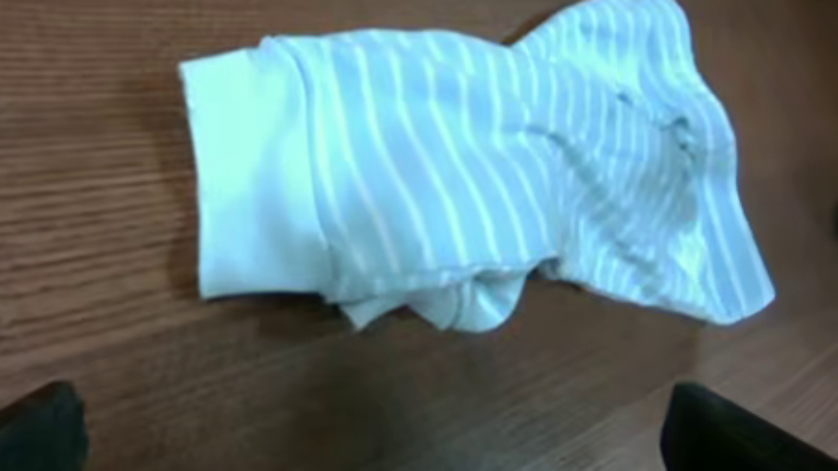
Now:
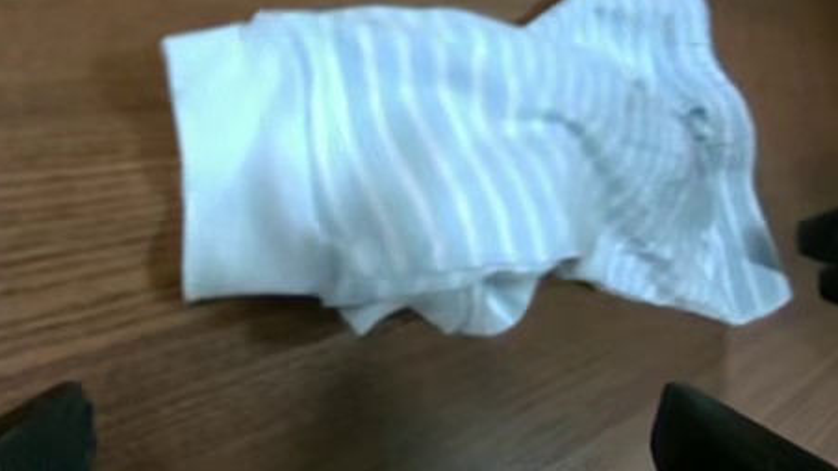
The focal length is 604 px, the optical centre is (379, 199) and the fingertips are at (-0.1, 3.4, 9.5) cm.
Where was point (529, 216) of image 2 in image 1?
[513, 220]
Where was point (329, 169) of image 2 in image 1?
[329, 179]
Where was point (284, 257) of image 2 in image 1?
[289, 259]
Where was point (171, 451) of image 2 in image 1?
[188, 435]
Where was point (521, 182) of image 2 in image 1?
[505, 190]
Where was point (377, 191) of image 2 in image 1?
[373, 198]
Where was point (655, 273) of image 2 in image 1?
[639, 274]
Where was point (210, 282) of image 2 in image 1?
[223, 282]
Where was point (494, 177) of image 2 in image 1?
[479, 185]
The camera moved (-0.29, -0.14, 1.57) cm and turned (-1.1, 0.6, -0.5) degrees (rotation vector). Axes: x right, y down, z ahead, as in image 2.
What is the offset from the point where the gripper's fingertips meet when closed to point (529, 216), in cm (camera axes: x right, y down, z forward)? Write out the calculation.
In image 1: (513, 220)
Lens distortion: small
Without the rotation = (513, 220) rotated by (1.1, -0.6, 0.5) degrees = (506, 209)
Disparity in x = 506 - 529 = -23 px
Pixels from centre = 506 - 379 = 127 px
Depth = (focal length × move right - pixels from centre × move ahead) / disparity = (604 × (-0.29) - 127 × 1.57) / (-23) = (-175.16 - 199.39) / (-23) = -374.55 / (-23) = 16.3 cm
Right of the camera = (x - centre x) × depth / focal length = (529 - 379) × 16.3 / 604 = 4.0 cm
Down from the camera = (y - centre y) × depth / focal length = (216 - 199) × 16.3 / 604 = 0.5 cm
Offset = (right, down, depth) - fingertips = (4.0, 0.5, 16.3) - (-0.1, 3.4, 9.5) = (4.1, -2.9, 6.8) cm
Between the fingers? no
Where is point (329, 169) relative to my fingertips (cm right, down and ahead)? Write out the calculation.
In image 1: (329, 179)
Lens distortion: small
Without the rotation = (329, 179) rotated by (1.1, -0.6, 0.5) degrees = (323, 167)
Disparity in x = 323 - 329 = -6 px, too small to triangulate
Estimated depth ≈ 15.0 cm
Right of the camera = (x - centre x) × depth / focal length = (329 - 379) × 15.0 / 604 = -1.2 cm
Down from the camera = (y - centre y) × depth / focal length = (169 - 199) × 15.0 / 604 = -0.7 cm
Offset = (right, down, depth) - fingertips = (-1.2, -0.7, 15.0) - (-0.1, 3.4, 9.5) = (-1.1, -4.1, 5.5) cm
Between the fingers? no
